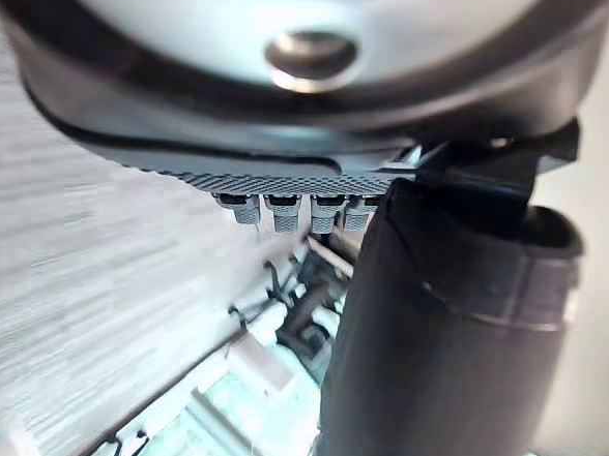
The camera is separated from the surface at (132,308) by 114.8 centimetres.
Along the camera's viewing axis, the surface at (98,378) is 116.9 centimetres out.
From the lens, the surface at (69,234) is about 82.2 centimetres away.
